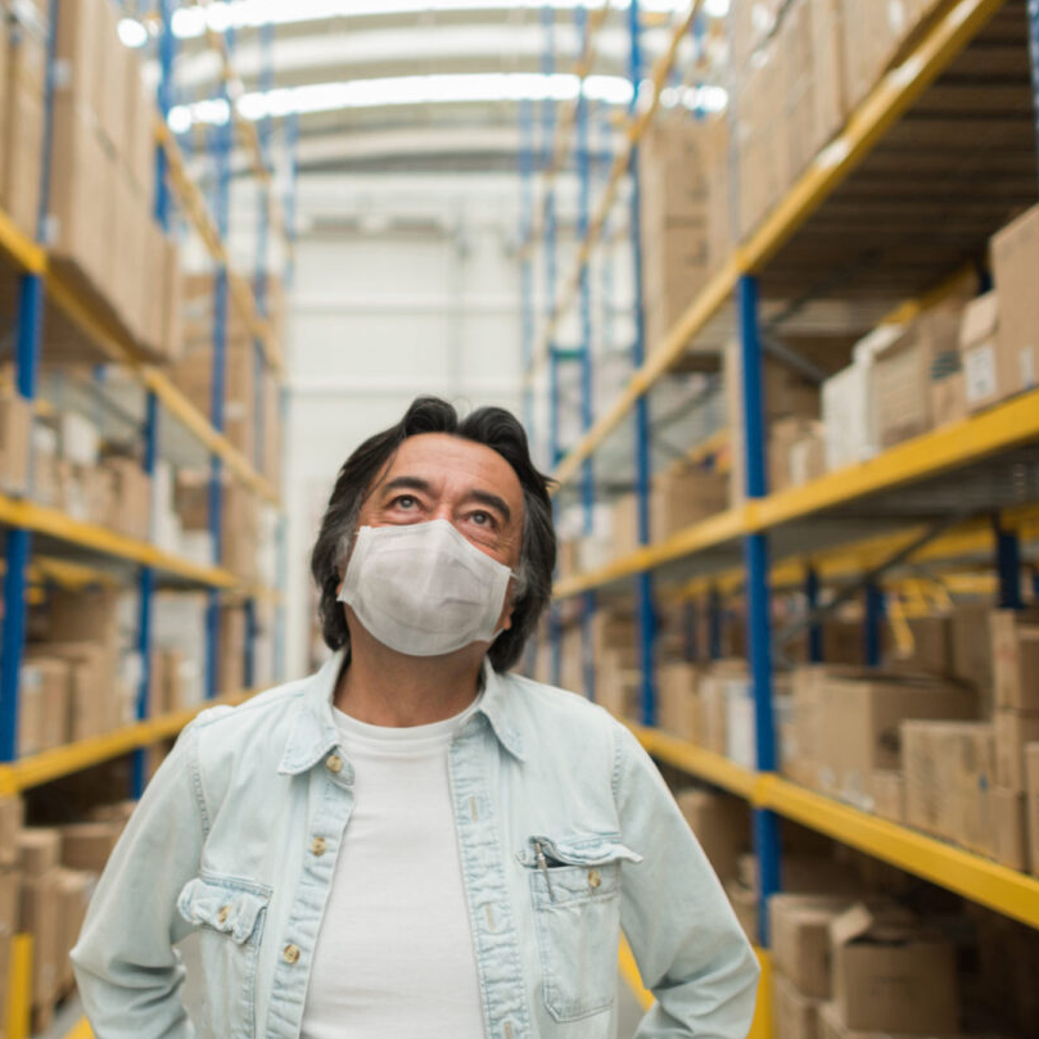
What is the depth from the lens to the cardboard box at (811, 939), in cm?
359.6
